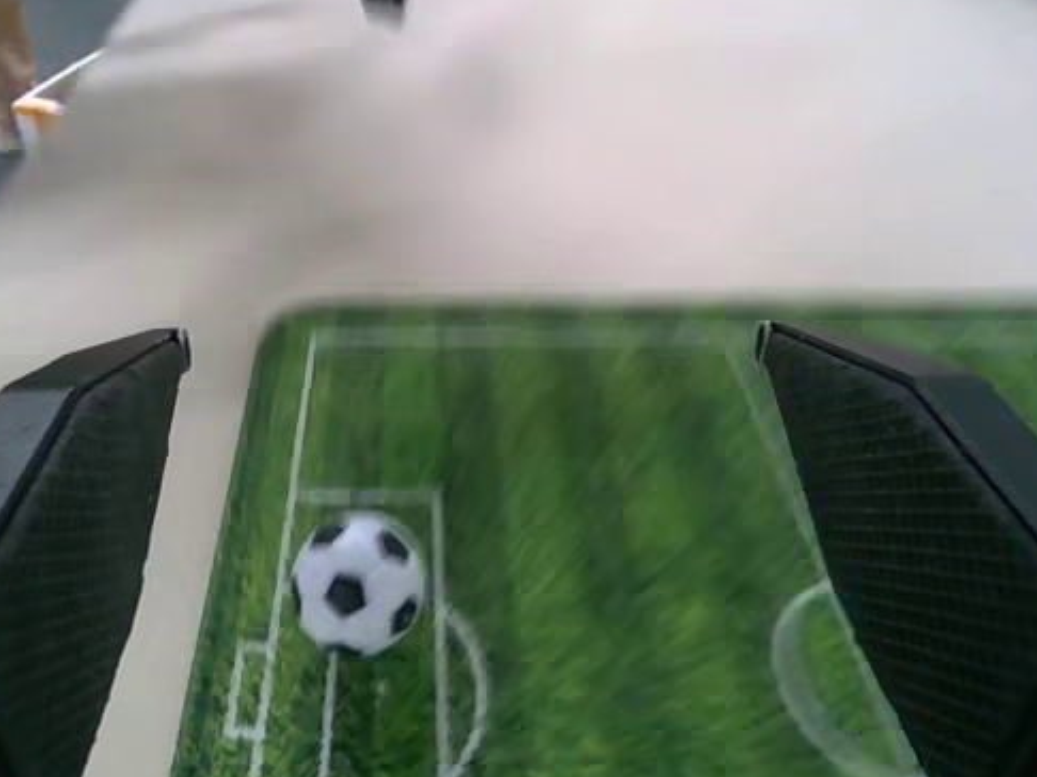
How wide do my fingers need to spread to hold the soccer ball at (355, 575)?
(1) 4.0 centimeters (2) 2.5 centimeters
(2)
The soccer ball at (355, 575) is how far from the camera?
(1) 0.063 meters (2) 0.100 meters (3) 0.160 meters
(3)
